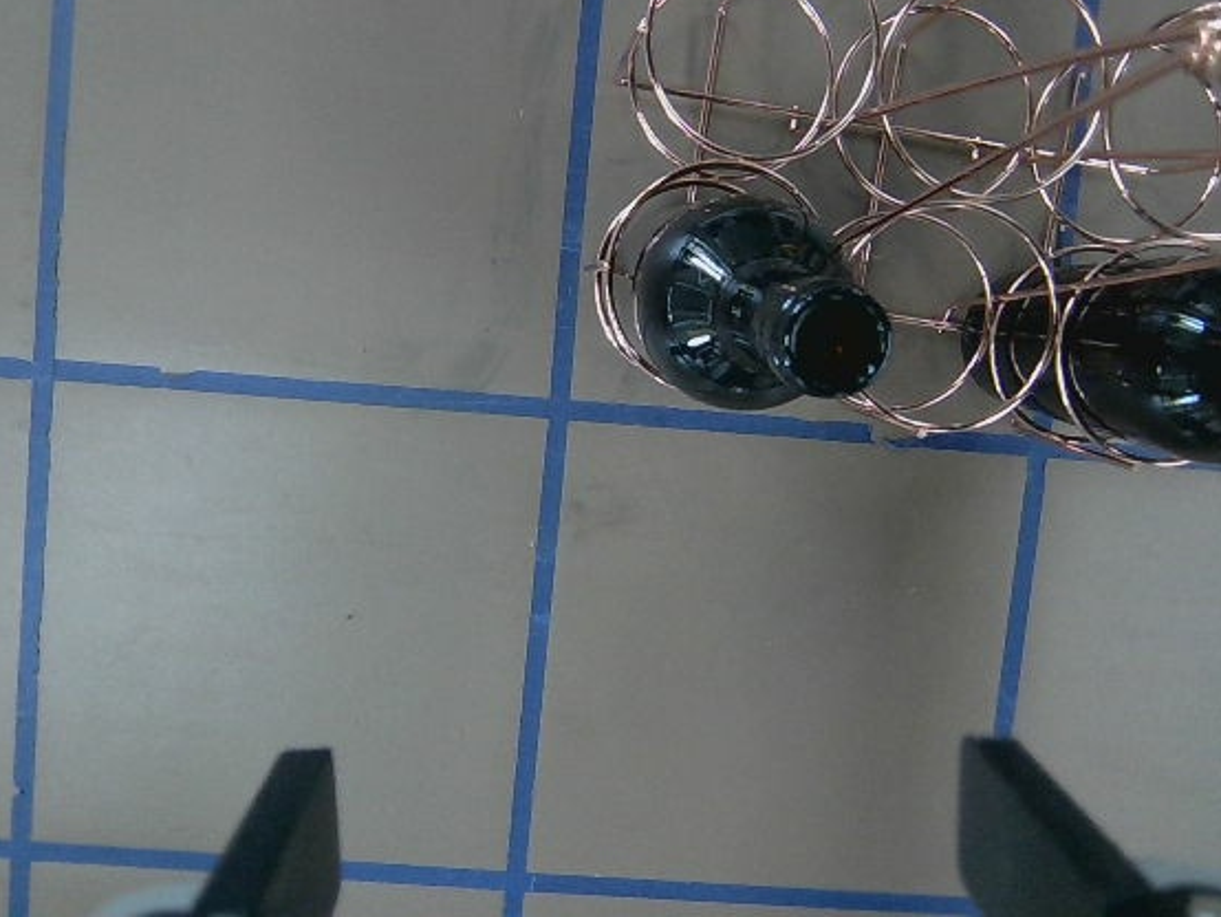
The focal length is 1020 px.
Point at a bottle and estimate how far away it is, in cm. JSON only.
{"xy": [759, 342], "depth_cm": 25.9}
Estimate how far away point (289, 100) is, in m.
0.47
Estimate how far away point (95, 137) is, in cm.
46.8
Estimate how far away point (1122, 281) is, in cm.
35.4
